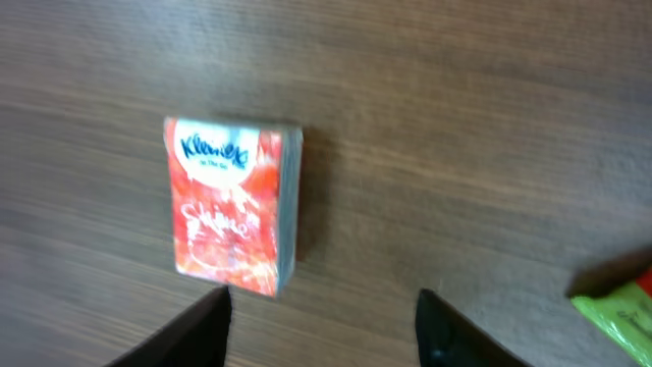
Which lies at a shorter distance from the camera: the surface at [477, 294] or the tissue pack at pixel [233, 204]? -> It looks like the tissue pack at pixel [233, 204] is nearer.
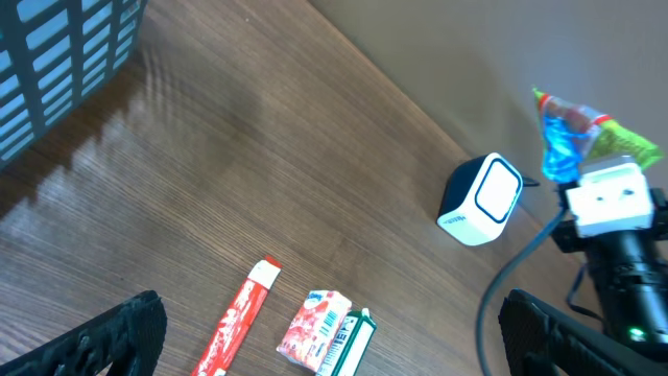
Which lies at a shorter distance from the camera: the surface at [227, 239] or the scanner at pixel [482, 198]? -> It looks like the surface at [227, 239] is nearer.
